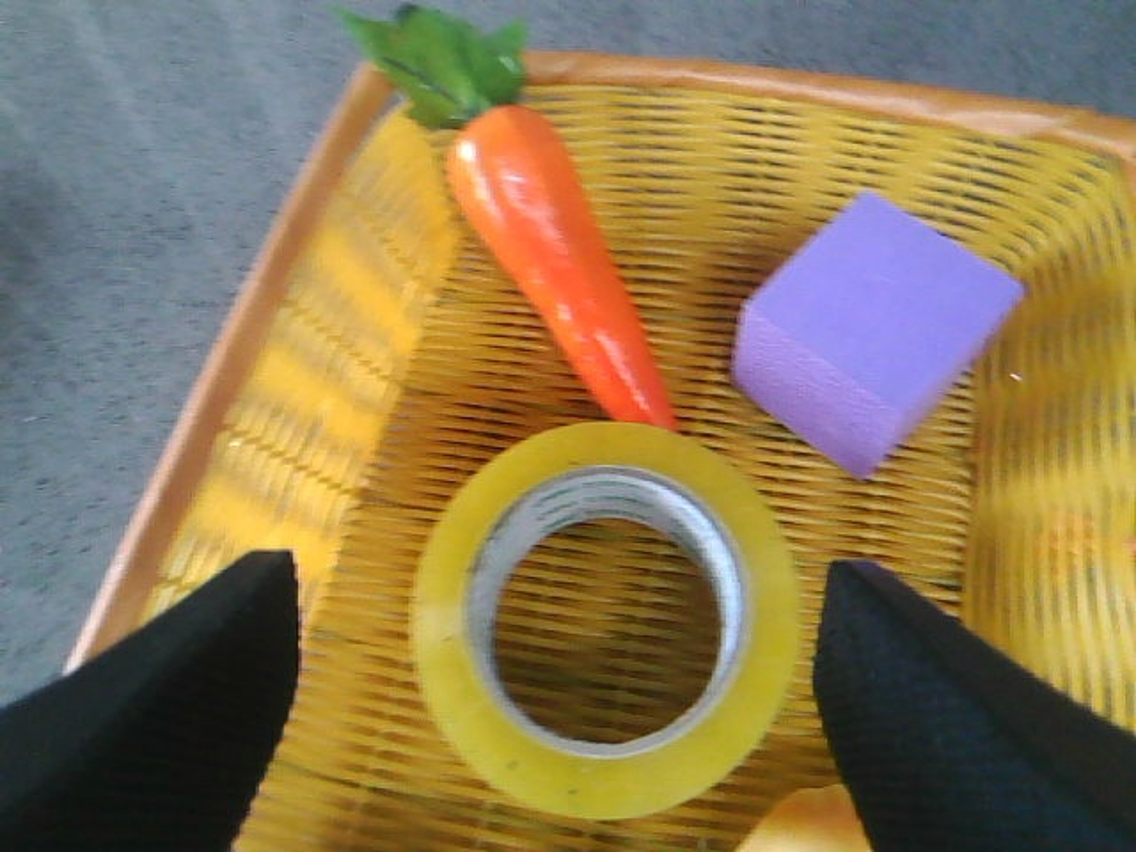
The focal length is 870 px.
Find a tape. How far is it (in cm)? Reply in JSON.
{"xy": [586, 471], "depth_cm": 26.8}
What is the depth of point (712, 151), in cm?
32.9
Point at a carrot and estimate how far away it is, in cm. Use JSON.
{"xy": [515, 181], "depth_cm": 30.4}
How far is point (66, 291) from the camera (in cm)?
37.3
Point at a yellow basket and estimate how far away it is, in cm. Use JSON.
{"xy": [380, 362], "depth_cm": 32.2}
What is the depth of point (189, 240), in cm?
38.1
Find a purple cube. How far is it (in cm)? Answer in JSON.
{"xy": [858, 336], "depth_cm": 26.4}
